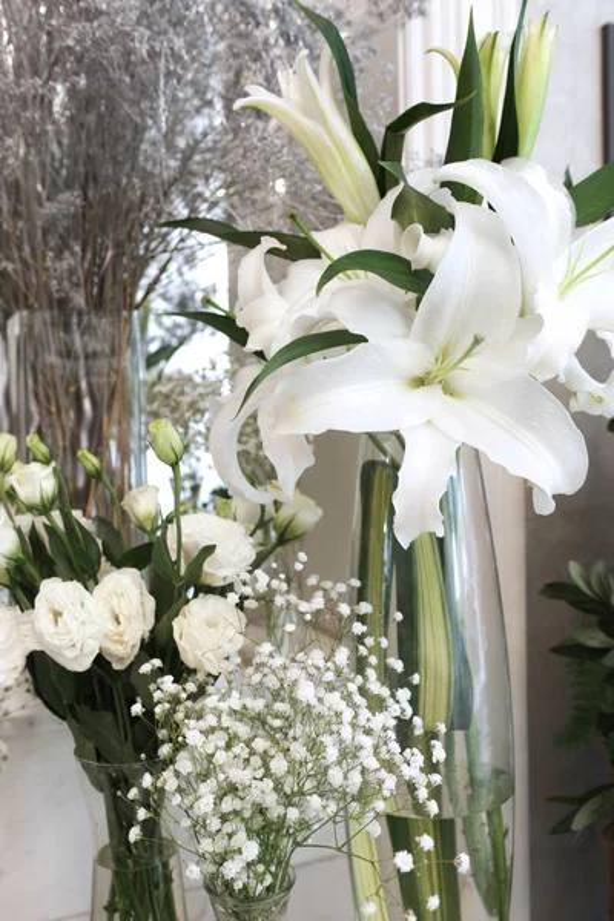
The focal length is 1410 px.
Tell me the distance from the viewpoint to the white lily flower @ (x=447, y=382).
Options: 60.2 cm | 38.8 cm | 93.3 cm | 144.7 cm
93.3 cm
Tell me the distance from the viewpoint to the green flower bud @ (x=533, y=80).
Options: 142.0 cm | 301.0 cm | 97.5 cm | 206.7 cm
97.5 cm
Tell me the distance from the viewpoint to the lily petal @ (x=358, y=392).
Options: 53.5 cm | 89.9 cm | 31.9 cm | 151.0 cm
89.9 cm
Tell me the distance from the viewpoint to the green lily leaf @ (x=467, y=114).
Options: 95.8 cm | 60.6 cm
95.8 cm
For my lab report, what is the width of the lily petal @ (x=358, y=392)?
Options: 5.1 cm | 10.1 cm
5.1 cm
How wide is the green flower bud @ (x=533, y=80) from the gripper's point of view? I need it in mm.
22 mm
